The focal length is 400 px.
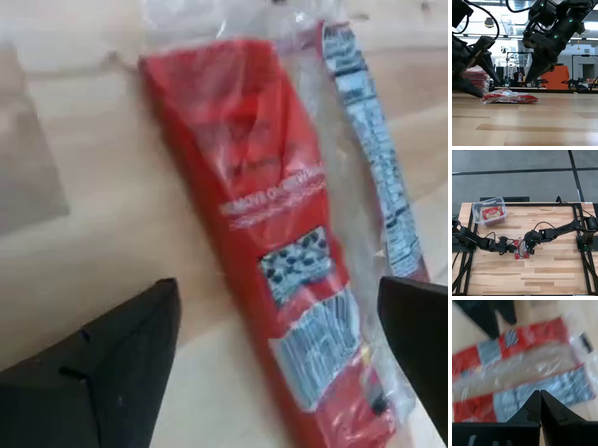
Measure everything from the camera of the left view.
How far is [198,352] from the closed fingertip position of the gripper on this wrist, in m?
0.032

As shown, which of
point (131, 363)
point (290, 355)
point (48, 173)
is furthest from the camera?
point (290, 355)

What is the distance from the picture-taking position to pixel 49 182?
98 millimetres

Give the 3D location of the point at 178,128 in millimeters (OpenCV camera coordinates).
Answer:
(-13, -27, 117)

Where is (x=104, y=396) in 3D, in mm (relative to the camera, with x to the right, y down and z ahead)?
(-18, 27, 63)

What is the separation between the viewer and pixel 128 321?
0.255ft

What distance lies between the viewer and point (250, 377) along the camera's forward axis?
13.6 centimetres

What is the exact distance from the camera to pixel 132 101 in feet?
0.383

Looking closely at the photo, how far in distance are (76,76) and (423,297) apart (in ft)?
0.330

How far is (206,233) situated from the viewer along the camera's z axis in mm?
129

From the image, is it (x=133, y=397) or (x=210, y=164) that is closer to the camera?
(x=133, y=397)

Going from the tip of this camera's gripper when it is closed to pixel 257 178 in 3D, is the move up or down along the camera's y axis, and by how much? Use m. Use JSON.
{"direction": "up", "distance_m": 0.034}

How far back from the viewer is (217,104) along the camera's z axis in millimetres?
121

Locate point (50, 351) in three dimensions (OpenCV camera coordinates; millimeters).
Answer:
(-28, 21, 67)

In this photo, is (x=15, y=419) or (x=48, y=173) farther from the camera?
(x=48, y=173)

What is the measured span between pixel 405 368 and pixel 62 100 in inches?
4.14

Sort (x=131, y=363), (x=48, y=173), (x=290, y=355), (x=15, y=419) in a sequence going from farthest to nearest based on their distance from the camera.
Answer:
(x=290, y=355) > (x=48, y=173) > (x=131, y=363) > (x=15, y=419)

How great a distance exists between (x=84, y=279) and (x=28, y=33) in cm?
6.1

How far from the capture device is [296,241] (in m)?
0.130

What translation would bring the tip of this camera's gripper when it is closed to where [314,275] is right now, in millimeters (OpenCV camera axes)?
(16, -3, 24)

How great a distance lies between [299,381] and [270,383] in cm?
1.2

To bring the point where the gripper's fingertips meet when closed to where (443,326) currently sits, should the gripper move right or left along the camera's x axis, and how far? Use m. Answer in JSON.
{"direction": "right", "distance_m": 0.029}

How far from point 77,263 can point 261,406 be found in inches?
3.21

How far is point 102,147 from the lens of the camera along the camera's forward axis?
4.28 inches

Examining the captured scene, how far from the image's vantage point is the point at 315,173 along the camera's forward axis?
13.7 centimetres

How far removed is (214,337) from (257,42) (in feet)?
0.319
